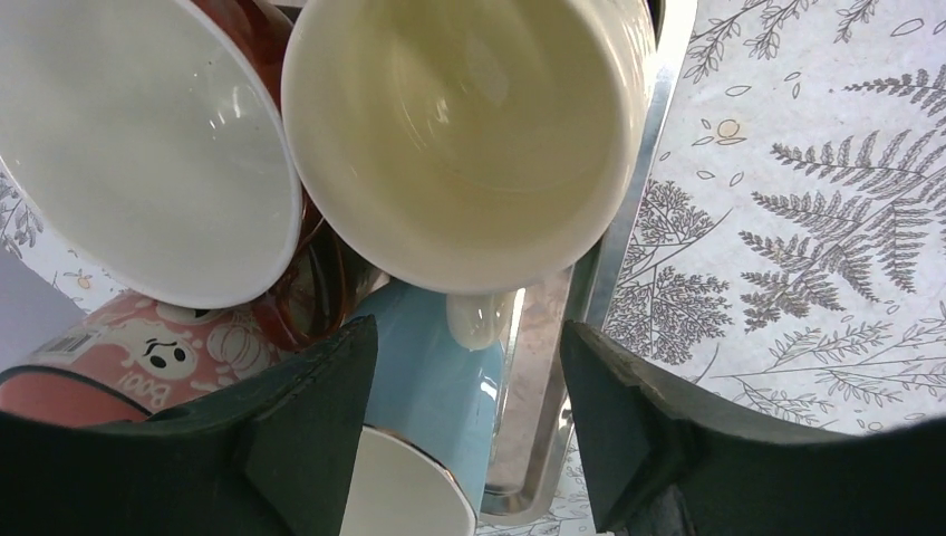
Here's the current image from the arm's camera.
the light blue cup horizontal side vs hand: Left.
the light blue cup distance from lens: 14.5 cm.
